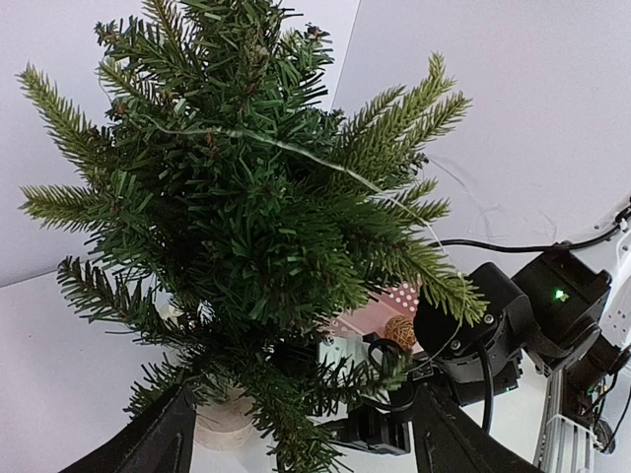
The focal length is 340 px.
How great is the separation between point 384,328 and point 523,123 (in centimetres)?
49.7

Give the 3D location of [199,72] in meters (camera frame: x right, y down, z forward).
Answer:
(-0.049, -0.072, 0.137)

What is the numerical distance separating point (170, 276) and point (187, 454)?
88mm

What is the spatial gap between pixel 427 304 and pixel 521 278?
0.269 ft

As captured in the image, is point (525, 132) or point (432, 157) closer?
point (525, 132)

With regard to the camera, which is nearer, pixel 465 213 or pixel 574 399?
pixel 574 399

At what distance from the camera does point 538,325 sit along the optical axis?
173 millimetres

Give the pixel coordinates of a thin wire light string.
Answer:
[286,147]

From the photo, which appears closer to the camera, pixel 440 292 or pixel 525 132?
pixel 440 292

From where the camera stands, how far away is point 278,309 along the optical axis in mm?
128

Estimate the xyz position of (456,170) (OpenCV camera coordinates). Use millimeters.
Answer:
(333, -132, 686)

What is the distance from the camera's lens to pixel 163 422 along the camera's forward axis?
0.230ft

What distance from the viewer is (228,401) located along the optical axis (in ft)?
0.959

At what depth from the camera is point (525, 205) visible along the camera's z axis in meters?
0.609

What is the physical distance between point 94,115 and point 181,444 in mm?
482

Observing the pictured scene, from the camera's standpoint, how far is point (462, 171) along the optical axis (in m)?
0.679

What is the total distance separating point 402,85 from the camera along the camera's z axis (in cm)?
71.7

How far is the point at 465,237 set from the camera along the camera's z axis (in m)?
0.711
